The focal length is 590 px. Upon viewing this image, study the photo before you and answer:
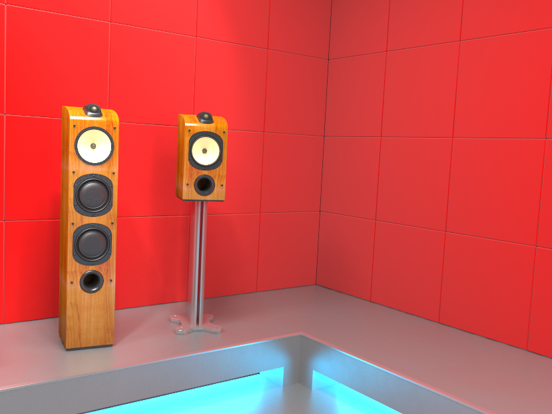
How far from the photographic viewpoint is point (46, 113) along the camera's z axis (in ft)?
9.23

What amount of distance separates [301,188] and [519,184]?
1.40m

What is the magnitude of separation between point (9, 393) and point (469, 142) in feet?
7.87

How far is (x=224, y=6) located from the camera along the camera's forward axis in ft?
11.0

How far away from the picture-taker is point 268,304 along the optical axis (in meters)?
3.43

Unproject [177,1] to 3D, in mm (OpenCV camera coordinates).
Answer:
(-534, -1112, 3177)

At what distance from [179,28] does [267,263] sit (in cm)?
151

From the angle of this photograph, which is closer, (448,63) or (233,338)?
(233,338)

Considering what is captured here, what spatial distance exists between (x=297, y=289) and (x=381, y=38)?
64.6 inches

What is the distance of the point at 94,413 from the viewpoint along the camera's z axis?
2.47 m

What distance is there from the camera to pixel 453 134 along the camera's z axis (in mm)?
3139

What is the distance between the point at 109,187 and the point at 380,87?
5.91 feet

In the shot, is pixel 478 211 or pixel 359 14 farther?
pixel 359 14

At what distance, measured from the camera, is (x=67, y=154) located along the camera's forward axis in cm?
244

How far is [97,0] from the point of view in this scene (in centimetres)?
291

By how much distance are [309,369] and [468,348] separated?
0.76 m

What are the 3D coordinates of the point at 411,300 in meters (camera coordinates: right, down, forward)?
(0.77, 0.53, 3.38)

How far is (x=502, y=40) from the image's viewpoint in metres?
2.91

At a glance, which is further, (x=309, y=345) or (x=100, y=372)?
(x=309, y=345)

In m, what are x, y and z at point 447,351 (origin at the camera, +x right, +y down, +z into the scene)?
(0.79, 0.67, 2.76)

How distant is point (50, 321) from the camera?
2.87m

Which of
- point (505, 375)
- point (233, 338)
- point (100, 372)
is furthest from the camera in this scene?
point (233, 338)

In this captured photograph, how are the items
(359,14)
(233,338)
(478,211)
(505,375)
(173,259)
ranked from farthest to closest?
(359,14) > (173,259) > (478,211) > (233,338) > (505,375)
